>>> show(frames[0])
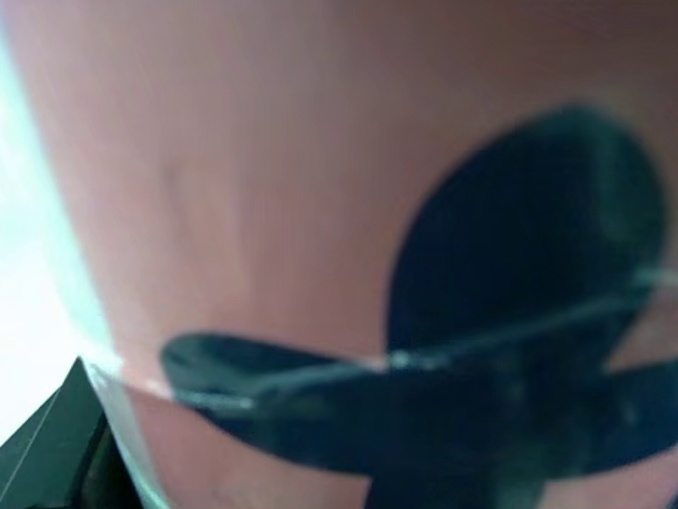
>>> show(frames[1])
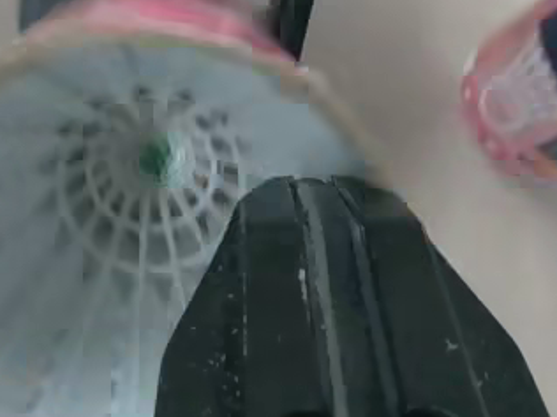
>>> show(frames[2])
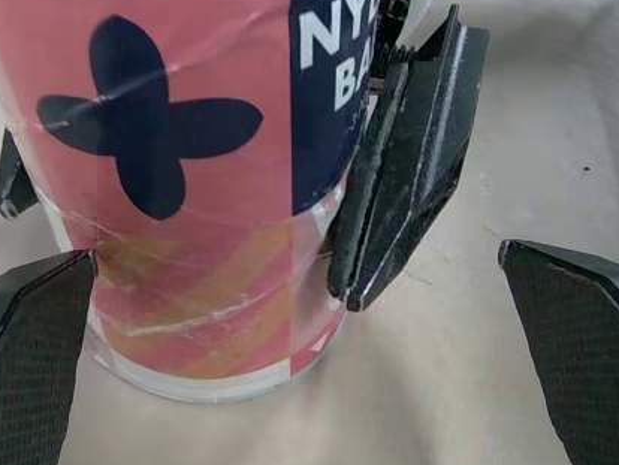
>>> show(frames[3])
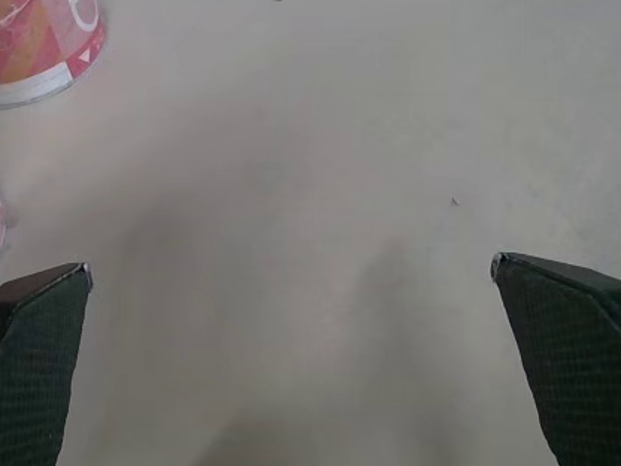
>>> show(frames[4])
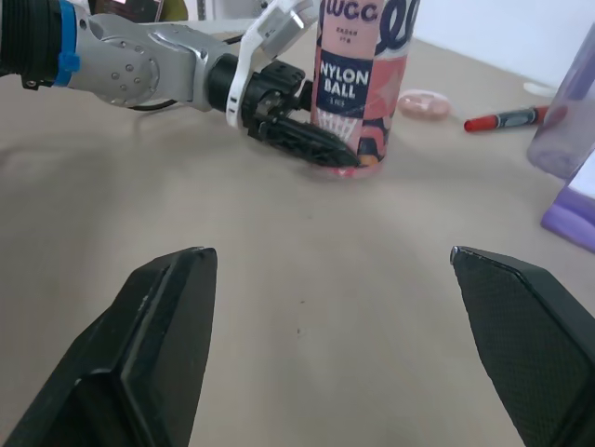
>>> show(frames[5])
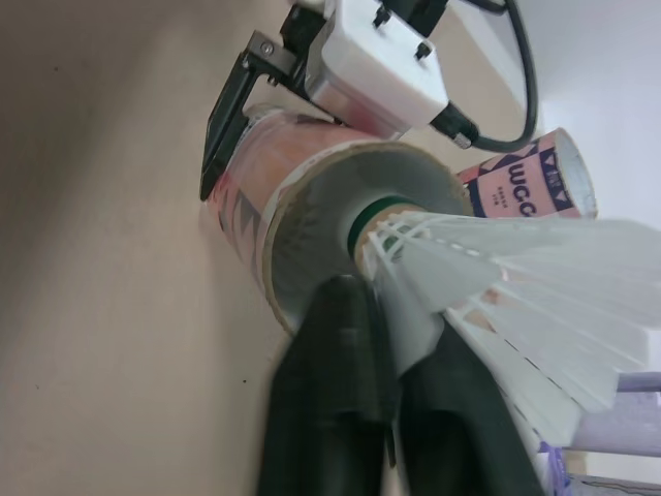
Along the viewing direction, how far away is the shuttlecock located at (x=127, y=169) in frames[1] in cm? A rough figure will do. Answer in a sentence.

The distance between the lens and the shuttlecock located at (x=127, y=169) in frames[1] is 14cm.

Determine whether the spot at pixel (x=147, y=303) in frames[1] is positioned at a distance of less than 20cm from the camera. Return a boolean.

True

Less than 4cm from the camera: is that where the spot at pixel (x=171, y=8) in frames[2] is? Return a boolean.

False

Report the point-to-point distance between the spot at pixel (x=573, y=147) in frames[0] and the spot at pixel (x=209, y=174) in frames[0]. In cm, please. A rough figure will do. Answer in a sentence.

As the crow flies, the spot at pixel (x=573, y=147) in frames[0] to the spot at pixel (x=209, y=174) in frames[0] is 3cm.

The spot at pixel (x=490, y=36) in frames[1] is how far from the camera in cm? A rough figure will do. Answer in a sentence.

Relative to the camera, the spot at pixel (x=490, y=36) in frames[1] sits at a depth of 29cm.

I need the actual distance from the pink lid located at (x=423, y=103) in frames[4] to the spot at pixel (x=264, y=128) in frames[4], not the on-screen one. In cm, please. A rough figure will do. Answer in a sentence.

The real-world distance between the pink lid located at (x=423, y=103) in frames[4] and the spot at pixel (x=264, y=128) in frames[4] is approximately 23cm.

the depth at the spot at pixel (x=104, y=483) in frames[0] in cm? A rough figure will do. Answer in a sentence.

The spot at pixel (x=104, y=483) in frames[0] appears at a camera distance of 6cm.

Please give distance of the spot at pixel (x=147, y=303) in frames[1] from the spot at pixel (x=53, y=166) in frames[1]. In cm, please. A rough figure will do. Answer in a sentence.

The segment joining the spot at pixel (x=147, y=303) in frames[1] and the spot at pixel (x=53, y=166) in frames[1] has a length of 3cm.

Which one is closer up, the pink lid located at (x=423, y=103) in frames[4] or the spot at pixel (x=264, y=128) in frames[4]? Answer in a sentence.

Between the pink lid located at (x=423, y=103) in frames[4] and the spot at pixel (x=264, y=128) in frames[4], the one more in the foreground is the spot at pixel (x=264, y=128) in frames[4].

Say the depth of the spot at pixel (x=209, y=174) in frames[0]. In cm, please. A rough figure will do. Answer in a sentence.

Relative to the camera, the spot at pixel (x=209, y=174) in frames[0] sits at a depth of 5cm.

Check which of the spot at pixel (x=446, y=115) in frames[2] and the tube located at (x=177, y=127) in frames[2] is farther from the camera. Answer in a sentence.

Seen from the camera, of the spot at pixel (x=446, y=115) in frames[2] and the tube located at (x=177, y=127) in frames[2] the further one is the spot at pixel (x=446, y=115) in frames[2].

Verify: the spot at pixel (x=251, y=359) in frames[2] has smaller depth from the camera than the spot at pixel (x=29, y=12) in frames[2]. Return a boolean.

False

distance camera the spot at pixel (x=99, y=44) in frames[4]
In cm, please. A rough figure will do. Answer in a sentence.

Seen from the camera, the spot at pixel (x=99, y=44) in frames[4] lies at a depth of 26cm.

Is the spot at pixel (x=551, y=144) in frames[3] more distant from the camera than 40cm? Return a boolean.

False

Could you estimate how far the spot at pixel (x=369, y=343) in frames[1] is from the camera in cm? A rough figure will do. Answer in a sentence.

Looking through the camera, the spot at pixel (x=369, y=343) in frames[1] is about 6cm away.

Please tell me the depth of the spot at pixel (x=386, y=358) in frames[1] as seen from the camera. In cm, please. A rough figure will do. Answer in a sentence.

The camera is separated from the spot at pixel (x=386, y=358) in frames[1] by 6cm.

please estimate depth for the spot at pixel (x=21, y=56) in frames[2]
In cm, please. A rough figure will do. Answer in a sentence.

The spot at pixel (x=21, y=56) in frames[2] lies at roughly 7cm from the camera.

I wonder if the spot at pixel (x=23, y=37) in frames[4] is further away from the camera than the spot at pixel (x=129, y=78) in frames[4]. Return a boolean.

False

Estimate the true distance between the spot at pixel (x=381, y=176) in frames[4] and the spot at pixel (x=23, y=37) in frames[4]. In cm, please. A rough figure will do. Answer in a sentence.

The vector from the spot at pixel (x=381, y=176) in frames[4] to the spot at pixel (x=23, y=37) in frames[4] has a length of 27cm.

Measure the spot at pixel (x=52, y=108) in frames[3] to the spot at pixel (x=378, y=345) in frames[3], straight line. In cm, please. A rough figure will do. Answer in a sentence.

The distance from the spot at pixel (x=52, y=108) in frames[3] to the spot at pixel (x=378, y=345) in frames[3] is 14cm.

